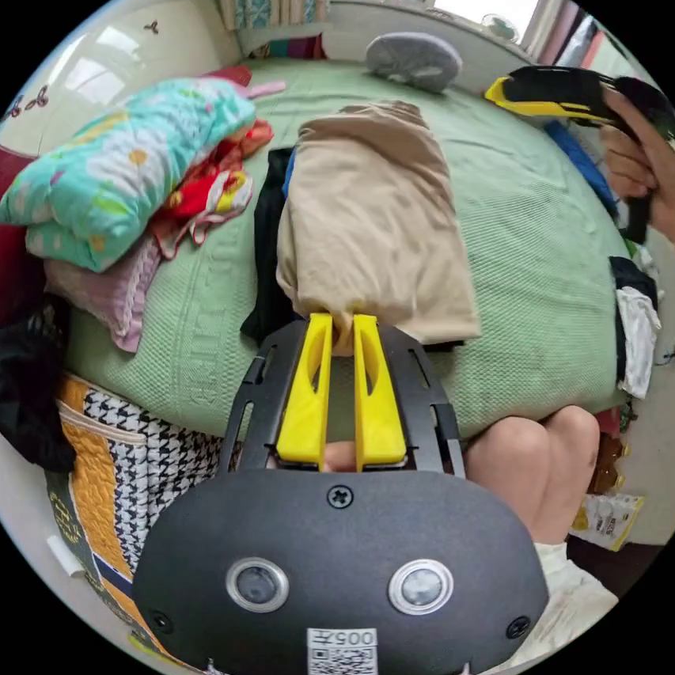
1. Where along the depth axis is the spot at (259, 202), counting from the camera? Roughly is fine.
29 centimetres
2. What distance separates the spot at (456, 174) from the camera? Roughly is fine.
40 centimetres
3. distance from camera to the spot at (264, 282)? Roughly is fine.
27 centimetres
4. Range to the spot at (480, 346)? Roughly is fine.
33 centimetres
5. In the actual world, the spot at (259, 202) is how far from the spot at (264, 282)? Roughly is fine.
14 centimetres
